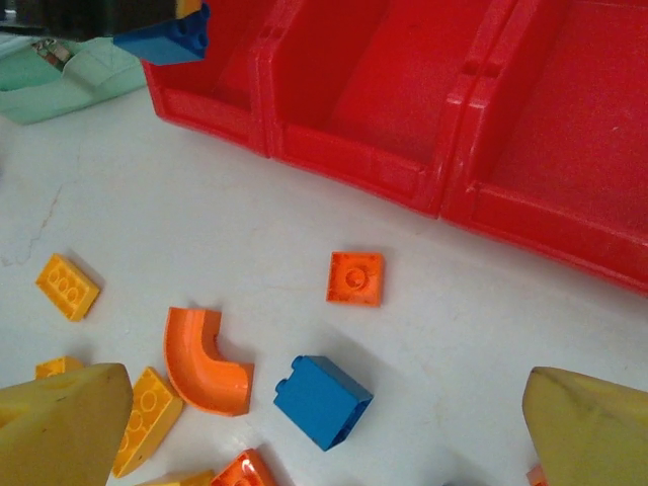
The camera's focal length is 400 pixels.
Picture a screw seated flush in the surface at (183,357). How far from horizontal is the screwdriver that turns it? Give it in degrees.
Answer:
80°
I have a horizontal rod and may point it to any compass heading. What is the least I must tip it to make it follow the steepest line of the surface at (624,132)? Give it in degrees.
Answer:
2°
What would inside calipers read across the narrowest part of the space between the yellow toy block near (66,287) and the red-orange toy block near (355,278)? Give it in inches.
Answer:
8 in
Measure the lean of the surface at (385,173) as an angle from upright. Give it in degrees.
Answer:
49°
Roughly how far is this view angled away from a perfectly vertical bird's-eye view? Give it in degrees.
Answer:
27°
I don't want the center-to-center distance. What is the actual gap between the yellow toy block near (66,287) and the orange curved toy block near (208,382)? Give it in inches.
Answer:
4 in
